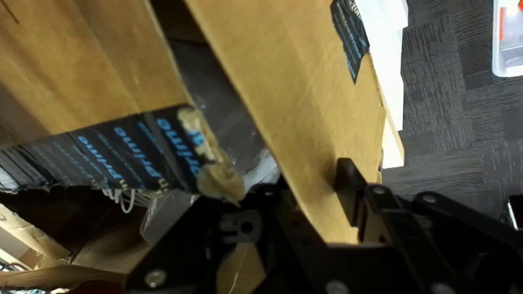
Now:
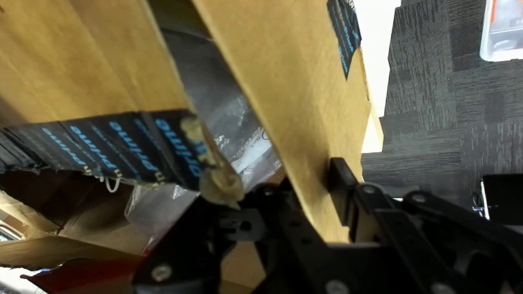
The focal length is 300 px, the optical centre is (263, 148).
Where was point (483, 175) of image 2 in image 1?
[509, 195]
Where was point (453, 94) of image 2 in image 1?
[468, 112]
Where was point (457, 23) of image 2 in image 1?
[464, 42]
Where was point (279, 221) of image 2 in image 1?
on the gripper
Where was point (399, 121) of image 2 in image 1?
[414, 143]
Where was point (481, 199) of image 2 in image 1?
[510, 221]
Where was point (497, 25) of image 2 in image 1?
[507, 42]
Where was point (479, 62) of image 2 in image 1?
[491, 79]
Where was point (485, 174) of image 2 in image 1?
[511, 194]
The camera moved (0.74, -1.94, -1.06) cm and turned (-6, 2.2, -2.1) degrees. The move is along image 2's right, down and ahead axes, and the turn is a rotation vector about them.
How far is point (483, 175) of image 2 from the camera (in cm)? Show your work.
In image 1: (509, 195)
Lens distortion: small
Without the rotation = (509, 195) rotated by (6, -2.2, 2.1) degrees = (486, 171)
Disparity in y = 171 - 175 = -4 px, too small to triangulate
Depth by eye: about 154.7 cm
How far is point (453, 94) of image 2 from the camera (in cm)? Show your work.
In image 1: (468, 112)
Lens distortion: small
Without the rotation = (468, 112) rotated by (6, -2.2, 2.1) degrees = (456, 88)
Disparity in y = 88 - 94 = -6 px, too small to triangulate
Depth by eye: about 130.1 cm
